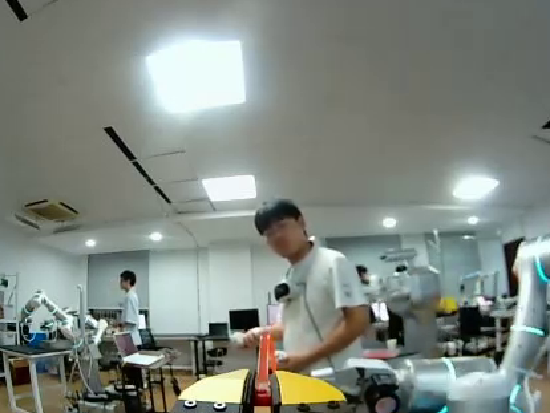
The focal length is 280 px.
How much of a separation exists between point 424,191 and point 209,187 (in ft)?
10.325

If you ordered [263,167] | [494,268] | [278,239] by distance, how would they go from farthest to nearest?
1. [494,268]
2. [263,167]
3. [278,239]

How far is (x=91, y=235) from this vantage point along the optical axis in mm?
4038

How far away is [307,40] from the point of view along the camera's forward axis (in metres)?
1.540

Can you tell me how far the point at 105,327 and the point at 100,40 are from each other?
110.96 inches

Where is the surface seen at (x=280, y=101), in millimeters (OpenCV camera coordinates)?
(50, -820, 2085)

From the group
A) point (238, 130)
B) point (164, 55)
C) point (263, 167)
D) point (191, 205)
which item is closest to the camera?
point (164, 55)

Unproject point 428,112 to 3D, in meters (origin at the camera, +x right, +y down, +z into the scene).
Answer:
(1.374, -0.905, 2.189)

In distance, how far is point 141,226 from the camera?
13.145ft

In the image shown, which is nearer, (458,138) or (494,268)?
(458,138)

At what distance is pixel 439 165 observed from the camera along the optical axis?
312.2 centimetres

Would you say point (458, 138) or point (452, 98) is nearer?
point (452, 98)

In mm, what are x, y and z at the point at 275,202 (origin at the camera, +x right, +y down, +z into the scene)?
(3, -17, 1176)

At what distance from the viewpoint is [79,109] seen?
1680mm

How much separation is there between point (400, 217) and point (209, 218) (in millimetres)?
3199

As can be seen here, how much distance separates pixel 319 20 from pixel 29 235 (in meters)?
5.171

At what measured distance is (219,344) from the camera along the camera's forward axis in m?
4.097

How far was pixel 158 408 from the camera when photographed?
2.362m

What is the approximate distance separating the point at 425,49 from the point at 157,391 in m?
4.632

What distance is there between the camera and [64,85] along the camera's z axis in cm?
141.6

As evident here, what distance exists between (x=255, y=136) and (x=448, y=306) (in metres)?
4.564

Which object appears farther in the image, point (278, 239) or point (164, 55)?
point (164, 55)

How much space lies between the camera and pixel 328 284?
3.210ft
